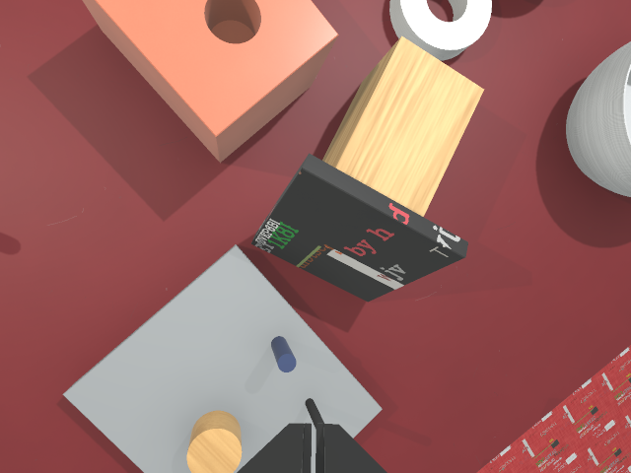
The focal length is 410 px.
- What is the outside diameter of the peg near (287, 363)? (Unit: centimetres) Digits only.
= 1.1
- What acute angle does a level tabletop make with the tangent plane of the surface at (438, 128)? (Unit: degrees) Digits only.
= 0
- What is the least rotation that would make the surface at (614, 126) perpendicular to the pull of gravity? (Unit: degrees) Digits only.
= 89
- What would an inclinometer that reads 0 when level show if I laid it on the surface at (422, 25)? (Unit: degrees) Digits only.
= 0
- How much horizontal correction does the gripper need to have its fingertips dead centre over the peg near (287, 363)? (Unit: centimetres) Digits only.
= 2.5
